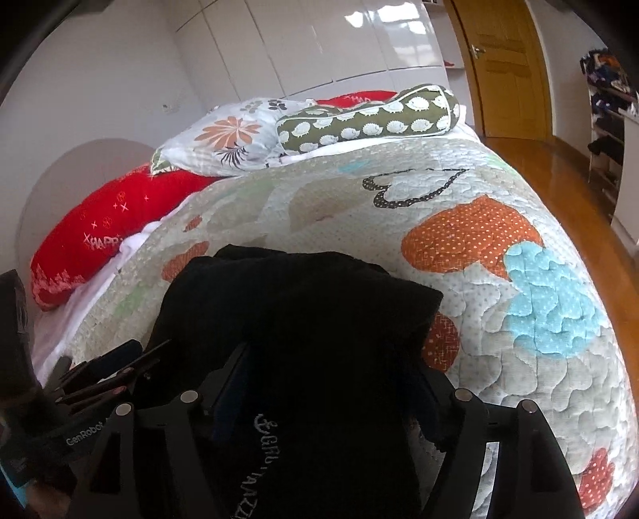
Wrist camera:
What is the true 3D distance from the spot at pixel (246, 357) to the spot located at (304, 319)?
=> 34mm
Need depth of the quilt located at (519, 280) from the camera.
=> 118mm
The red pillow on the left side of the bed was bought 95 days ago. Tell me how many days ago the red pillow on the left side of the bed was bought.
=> The red pillow was bought 95 days ago.
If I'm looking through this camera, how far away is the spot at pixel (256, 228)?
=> 295mm
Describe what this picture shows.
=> A black gripper is over a black garment with white lettering on a bed with a patterned quilt and several pillows, with a door and shelves in the background.
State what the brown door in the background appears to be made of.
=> Wood
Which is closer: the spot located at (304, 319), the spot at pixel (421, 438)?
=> the spot at pixel (421, 438)
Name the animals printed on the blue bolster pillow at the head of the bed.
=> The bolster is green, with white hedgehog-like shapes.
